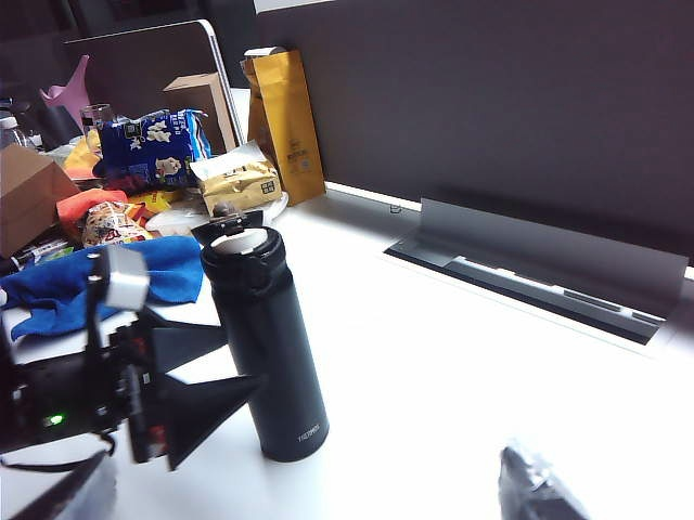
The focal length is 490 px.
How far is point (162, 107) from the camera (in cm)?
126.9
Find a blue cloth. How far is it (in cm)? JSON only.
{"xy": [66, 285], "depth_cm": 72.1}
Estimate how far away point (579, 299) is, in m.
0.575
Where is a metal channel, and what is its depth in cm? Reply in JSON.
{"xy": [542, 265], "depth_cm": 64.5}
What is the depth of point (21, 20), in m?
2.368
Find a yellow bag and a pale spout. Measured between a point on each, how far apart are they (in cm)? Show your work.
Yellow bag: pixel (284, 119), depth ~ 90.1 cm
Pale spout: pixel (233, 243), depth ~ 35.6 cm
Offset in the image plane ~ 24.6 cm
Depth offset = 90.1 - 35.6 = 54.5 cm
Distance = sqrt(offset in the image plane**2 + depth offset**2) = sqrt(24.6**2 + 54.5**2) = 59.8 cm
